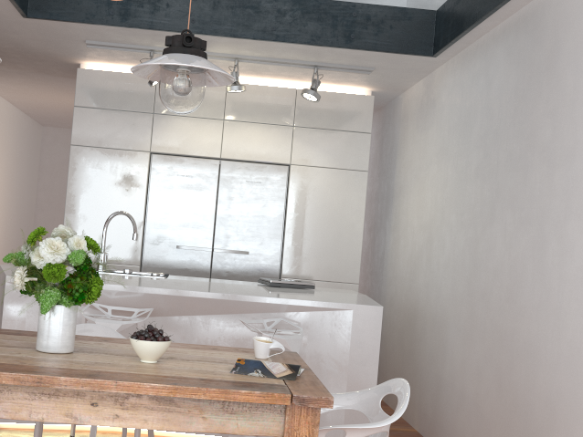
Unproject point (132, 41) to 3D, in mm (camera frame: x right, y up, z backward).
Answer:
(-1111, 1242, -5630)

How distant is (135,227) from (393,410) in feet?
7.96

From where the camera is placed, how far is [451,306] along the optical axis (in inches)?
197

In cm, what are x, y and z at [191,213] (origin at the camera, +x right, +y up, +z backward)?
(-80, 4, -645)

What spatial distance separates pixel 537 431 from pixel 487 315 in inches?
33.6

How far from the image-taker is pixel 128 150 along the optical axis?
253 inches

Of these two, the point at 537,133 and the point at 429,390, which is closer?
the point at 537,133

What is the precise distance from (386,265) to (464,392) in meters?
2.23

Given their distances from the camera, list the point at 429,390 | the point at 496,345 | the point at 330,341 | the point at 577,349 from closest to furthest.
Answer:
1. the point at 577,349
2. the point at 496,345
3. the point at 330,341
4. the point at 429,390

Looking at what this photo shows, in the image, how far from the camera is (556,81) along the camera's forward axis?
3.81 meters

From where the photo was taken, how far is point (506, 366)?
408 centimetres

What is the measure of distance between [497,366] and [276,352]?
4.75 feet

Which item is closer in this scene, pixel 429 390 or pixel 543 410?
pixel 543 410

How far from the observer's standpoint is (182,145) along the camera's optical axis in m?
6.45

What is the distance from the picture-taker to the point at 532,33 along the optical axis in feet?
13.6

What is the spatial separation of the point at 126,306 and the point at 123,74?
252 centimetres

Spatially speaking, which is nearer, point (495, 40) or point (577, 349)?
point (577, 349)

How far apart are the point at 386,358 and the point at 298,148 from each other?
1.82 m

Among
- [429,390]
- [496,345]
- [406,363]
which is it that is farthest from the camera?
[406,363]

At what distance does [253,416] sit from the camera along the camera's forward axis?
7.99ft

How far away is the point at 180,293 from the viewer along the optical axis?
452cm

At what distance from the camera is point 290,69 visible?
6.18 meters

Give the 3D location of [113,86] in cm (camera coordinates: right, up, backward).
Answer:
(-142, 106, -640)
